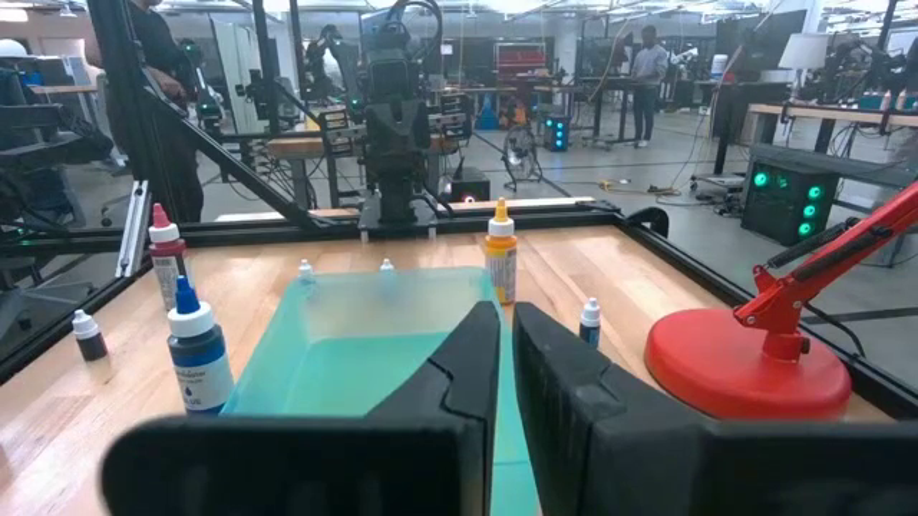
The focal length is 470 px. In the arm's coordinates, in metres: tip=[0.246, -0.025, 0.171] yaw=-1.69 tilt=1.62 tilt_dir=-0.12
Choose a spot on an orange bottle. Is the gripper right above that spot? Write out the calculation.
Orange bottle: at (498, 241)
Where the gripper would land: below the picture
Gap right in the picture ≈ 0.029 m
Gap up in the picture ≈ 0.385 m
Picture right, in the arm's axes = (cos(yaw), sin(yaw)) = (cos(-1.69), sin(-1.69)) = (-0.119, -0.993)
Picture up, in the arm's axes = (-sin(yaw), cos(yaw)) = (0.993, -0.119)
Move = gap right × picture right + gap up × picture up = 0.029 × (-0.119, -0.993) + 0.385 × (0.993, -0.119) = (0.379, -0.075) m
Goal = tip + move = (0.246, -0.025) + (0.379, -0.075) = (0.625, -0.100) m
Distance to move = √(0.379² + (-0.075)²) = 0.386 m
Lined up (within 0.02 m)? 0.386 ≥ 0.02, so no
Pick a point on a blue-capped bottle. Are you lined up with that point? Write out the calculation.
Blue-capped bottle: at (195, 338)
Where the gripper would land: below the picture
Gap right in the picture ≈ -0.170 m
Gap up in the picture ≈ 0.151 m
Picture right, in the arm's axes = (cos(yaw), sin(yaw)) = (cos(-1.69), sin(-1.69)) = (-0.119, -0.993)
Picture up, in the arm's axes = (-sin(yaw), cos(yaw)) = (0.993, -0.119)
Move = gap right × picture right + gap up × picture up = -0.170 × (-0.119, -0.993) + 0.151 × (0.993, -0.119) = (0.170, 0.151) m
Goal = tip + move = (0.246, -0.025) + (0.170, 0.151) = (0.416, 0.126) m
Distance to move = √(0.170² + 0.151²) = 0.227 m
Lined up (within 0.02 m)? 0.227 ≥ 0.02, so no
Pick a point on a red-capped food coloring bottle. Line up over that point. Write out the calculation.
Red-capped food coloring bottle: at (167, 248)
Where the gripper would land: below the picture
Gap right in the picture ≈ -0.246 m
Gap up in the picture ≈ 0.257 m
Picture right, in the arm's axes = (cos(yaw), sin(yaw)) = (cos(-1.69), sin(-1.69)) = (-0.119, -0.993)
Picture up, in the arm's axes = (-sin(yaw), cos(yaw)) = (0.993, -0.119)
Move = gap right × picture right + gap up × picture up = -0.246 × (-0.119, -0.993) + 0.257 × (0.993, -0.119) = (0.284, 0.214) m
Goal = tip + move = (0.246, -0.025) + (0.284, 0.214) = (0.530, 0.189) m
Distance to move = √(0.284² + 0.214²) = 0.356 m
Lined up before moving (within 0.02 m)? 0.356 ≥ 0.02, so no
